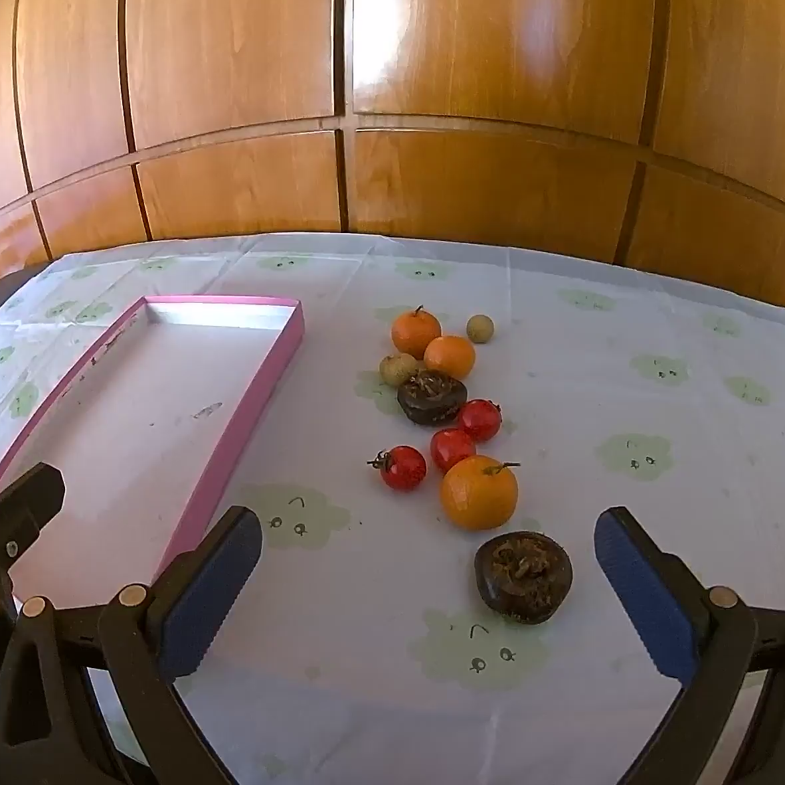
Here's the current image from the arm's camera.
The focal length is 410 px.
> How wide is the red fruit at pixel <401, 465>, for grasping purposes?
About 2.5cm
> The round red tomato at pixel <478, 417> and the pink-rimmed tray at pixel <146, 426>: distance?
About 23.5cm
